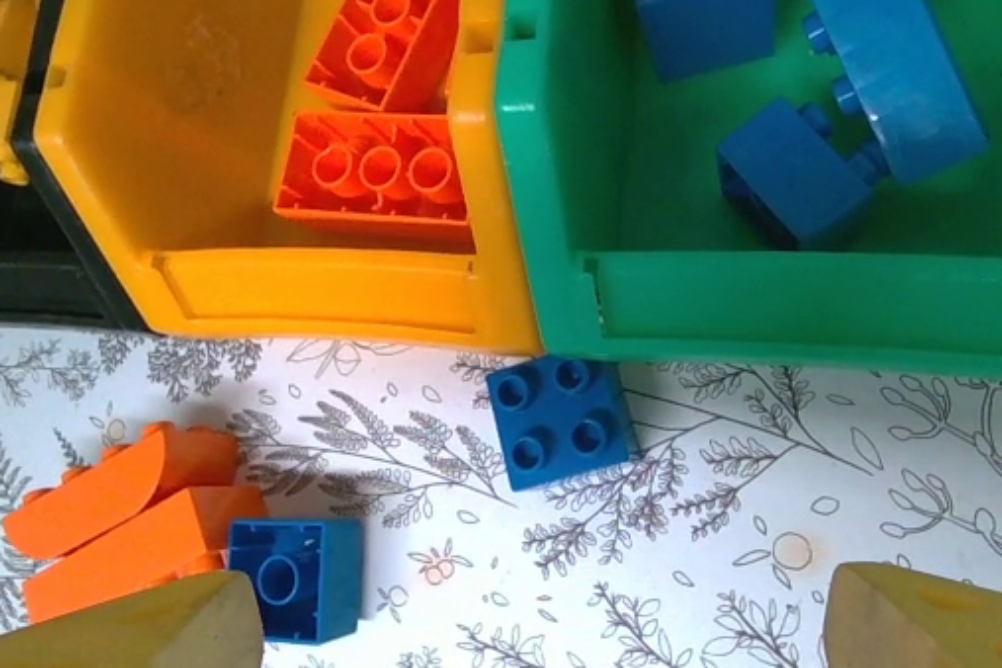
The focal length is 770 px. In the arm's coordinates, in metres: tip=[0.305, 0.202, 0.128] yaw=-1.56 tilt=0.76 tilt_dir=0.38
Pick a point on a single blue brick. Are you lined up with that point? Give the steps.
Single blue brick: pixel (562, 419)
Going straight down, the gripper lands at: (685, 555)
Gap right in the image ≈ -0.026 m
Gap up in the image ≈ 0.033 m
Image right, in the arm's axes = (cos(yaw), sin(yaw)) = (cos(-1.56), sin(-1.56)) = (0.011, -1.000)
Image up, in the arm's axes = (-sin(yaw), cos(yaw)) = (1.000, 0.011)
Move = gap right * image right + gap up * image up = -0.026 * (0.011, -1.000) + 0.033 * (1.000, 0.011) = (0.033, 0.026) m
New position = tip + move = (0.305, 0.202) + (0.033, 0.026) = (0.338, 0.228) m
Distance to move = sqrt(0.033^2 + 0.026^2) = 0.042 m
Lined up (within 0.02 m)? 0.042 >= 0.02, so no
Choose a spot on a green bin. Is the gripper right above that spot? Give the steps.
Green bin: pixel (785, 311)
Going straight down, the gripper lands at: (685, 555)
Gap right in the image ≈ 0.031 m
Gap up in the image ≈ 0.051 m
Image right, in the arm's axes = (cos(yaw), sin(yaw)) = (cos(-1.56), sin(-1.56)) = (0.011, -1.000)
Image up, in the arm's axes = (-sin(yaw), cos(yaw)) = (1.000, 0.011)
Move = gap right * image right + gap up * image up = 0.031 * (0.011, -1.000) + 0.051 * (1.000, 0.011) = (0.051, -0.030) m
New position = tip + move = (0.305, 0.202) + (0.051, -0.030) = (0.356, 0.172) m
Distance to move = sqrt(0.051^2 + (-0.030)^2) = 0.059 m
Lined up (within 0.02 m)? 0.059 >= 0.02, so no
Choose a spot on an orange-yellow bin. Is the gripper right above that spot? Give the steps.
Orange-yellow bin: pixel (194, 56)
Going straight down, the gripper lands at: (685, 555)
Gap right in the image ≈ -0.124 m
Gap up in the image ≈ 0.141 m
Image right, in the arm's axes = (cos(yaw), sin(yaw)) = (cos(-1.56), sin(-1.56)) = (0.011, -1.000)
Image up, in the arm's axes = (-sin(yaw), cos(yaw)) = (1.000, 0.011)
Move = gap right * image right + gap up * image up = -0.124 * (0.011, -1.000) + 0.141 * (1.000, 0.011) = (0.140, 0.126) m
New position = tip + move = (0.305, 0.202) + (0.140, 0.126) = (0.445, 0.328) m
Distance to move = sqrt(0.140^2 + 0.126^2) = 0.188 m
Lined up (within 0.02 m)? 0.188 >= 0.02, so no
